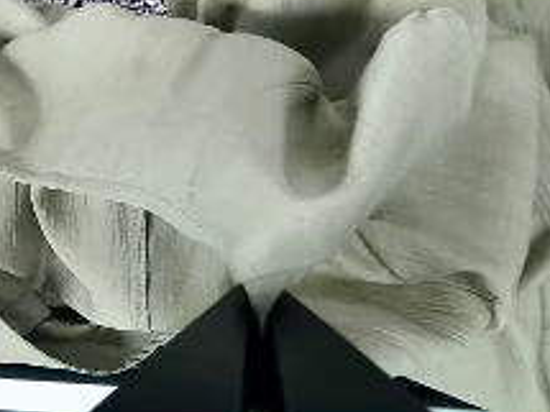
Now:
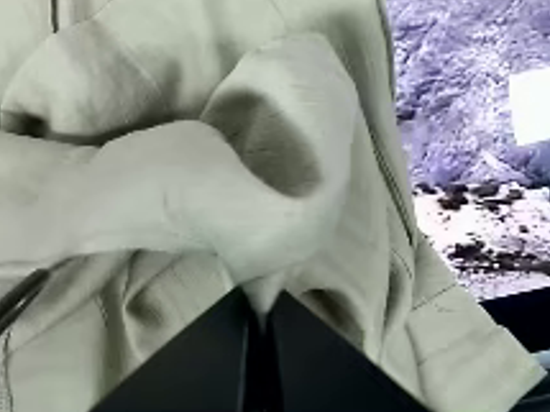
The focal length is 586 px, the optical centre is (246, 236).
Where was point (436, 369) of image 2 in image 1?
out of view
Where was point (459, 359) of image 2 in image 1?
out of view
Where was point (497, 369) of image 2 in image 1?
out of view
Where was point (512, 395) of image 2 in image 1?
out of view
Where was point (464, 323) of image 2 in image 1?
out of view
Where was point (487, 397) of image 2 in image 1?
out of view
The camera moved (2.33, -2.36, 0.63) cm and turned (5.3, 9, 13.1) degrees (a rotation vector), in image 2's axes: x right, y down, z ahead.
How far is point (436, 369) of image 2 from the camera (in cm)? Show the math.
Same point in image 1: out of view, so can't triangulate
Depth by eye ~ 33.6 cm
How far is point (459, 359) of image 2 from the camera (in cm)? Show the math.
Same point in image 1: out of view, so can't triangulate
Depth by eye ~ 33.6 cm
